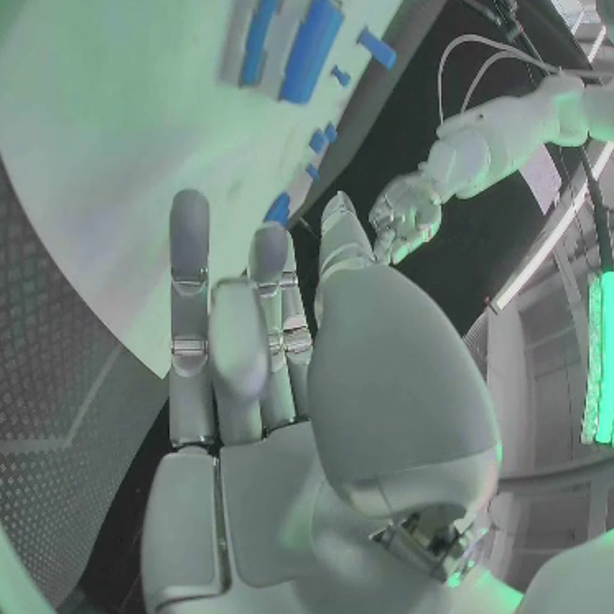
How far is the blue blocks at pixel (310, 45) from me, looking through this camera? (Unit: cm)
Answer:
Roughly 10.0 cm
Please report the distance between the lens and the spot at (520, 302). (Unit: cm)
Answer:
Roughly 207.2 cm
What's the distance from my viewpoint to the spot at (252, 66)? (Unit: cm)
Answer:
Roughly 9.4 cm
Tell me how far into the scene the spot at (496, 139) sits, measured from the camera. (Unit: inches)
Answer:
Roughly 9.4 in
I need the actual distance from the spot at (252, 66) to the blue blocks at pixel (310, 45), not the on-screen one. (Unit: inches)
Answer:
Roughly 1.6 in
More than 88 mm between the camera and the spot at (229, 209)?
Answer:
Yes
